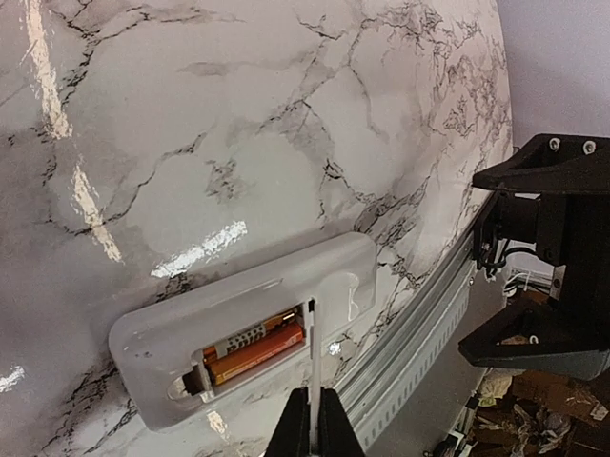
The estimated depth of the spot at x=369, y=135 from the camera is 17.3 centimetres.
The spot at x=191, y=177 appears at a camera distance of 10.6 centimetres.
The depth of the spot at x=199, y=310 is 9.8 centimetres.
